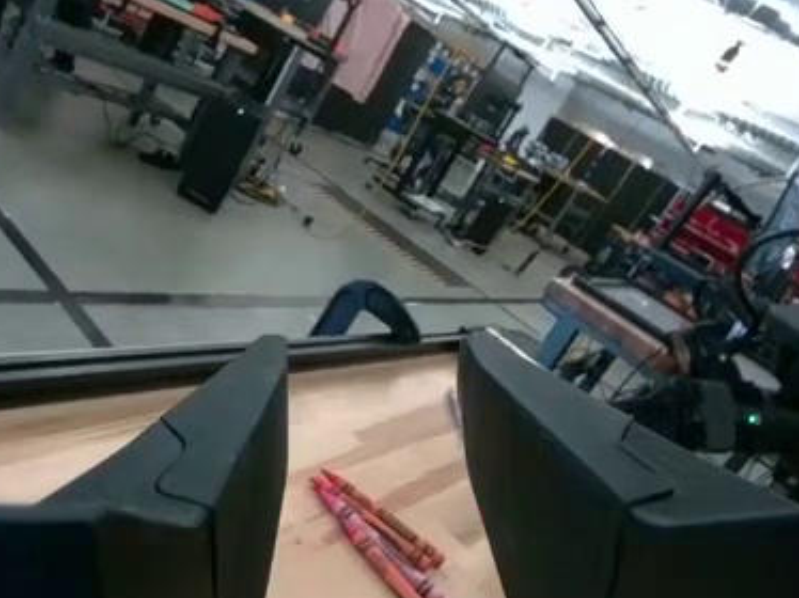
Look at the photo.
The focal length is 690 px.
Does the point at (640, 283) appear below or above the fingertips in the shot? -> above
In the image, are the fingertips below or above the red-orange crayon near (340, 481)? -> above
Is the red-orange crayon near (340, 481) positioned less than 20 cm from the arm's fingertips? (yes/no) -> no
